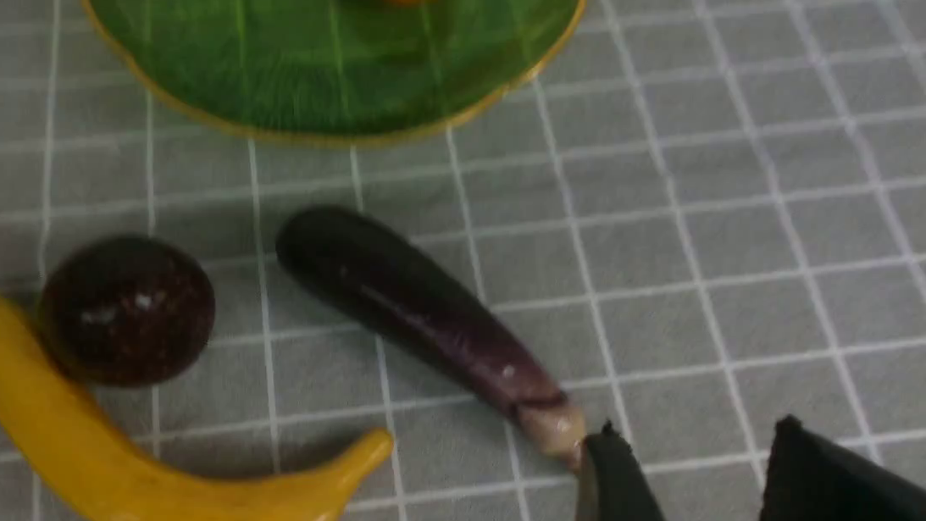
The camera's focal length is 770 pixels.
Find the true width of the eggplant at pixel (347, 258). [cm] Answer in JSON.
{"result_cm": 3.3}
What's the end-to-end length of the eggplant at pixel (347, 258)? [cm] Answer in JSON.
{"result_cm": 14.3}
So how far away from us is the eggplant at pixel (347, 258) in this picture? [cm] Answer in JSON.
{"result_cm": 30.7}
